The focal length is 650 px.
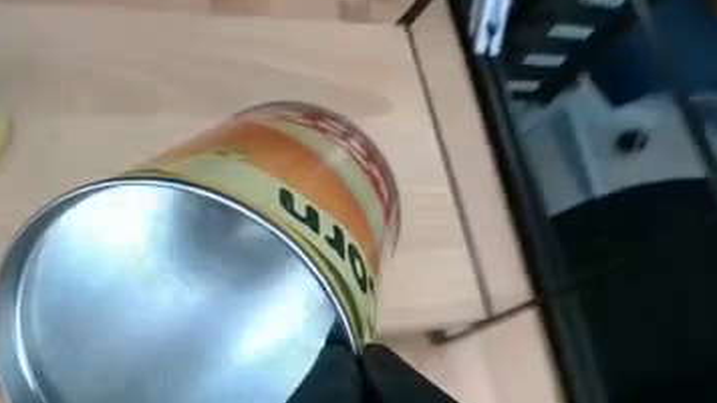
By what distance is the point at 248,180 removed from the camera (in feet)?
0.371

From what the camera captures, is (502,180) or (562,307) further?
(502,180)

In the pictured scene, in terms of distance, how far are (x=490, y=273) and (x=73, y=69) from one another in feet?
0.904

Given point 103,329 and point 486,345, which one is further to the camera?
point 486,345

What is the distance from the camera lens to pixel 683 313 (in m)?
0.643

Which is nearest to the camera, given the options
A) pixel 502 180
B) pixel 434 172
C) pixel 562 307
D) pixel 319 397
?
pixel 319 397

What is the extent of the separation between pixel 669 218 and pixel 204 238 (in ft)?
2.172

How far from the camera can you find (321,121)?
6.25 inches

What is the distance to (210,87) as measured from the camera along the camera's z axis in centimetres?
35.8

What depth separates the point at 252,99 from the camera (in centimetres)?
36.5

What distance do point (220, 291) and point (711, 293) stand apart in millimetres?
658

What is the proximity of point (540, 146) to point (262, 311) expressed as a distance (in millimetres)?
1517

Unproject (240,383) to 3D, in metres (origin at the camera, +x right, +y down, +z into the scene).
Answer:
(-0.024, 0.037, 0.128)

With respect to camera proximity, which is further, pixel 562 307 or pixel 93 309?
pixel 562 307

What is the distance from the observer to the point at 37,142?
306 millimetres

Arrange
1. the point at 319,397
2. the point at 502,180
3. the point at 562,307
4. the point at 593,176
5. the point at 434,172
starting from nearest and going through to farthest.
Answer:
the point at 319,397
the point at 434,172
the point at 562,307
the point at 502,180
the point at 593,176

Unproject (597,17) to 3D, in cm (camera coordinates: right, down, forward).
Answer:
(22.2, -17.2, 65.4)

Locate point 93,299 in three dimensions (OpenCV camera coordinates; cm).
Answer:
(-5.4, 2.0, 12.6)

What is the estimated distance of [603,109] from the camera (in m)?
1.794

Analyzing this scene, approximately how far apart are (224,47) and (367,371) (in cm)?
31.2

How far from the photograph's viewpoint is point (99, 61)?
0.339m

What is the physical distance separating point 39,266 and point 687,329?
642 millimetres

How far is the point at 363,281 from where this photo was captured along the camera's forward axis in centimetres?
12.2
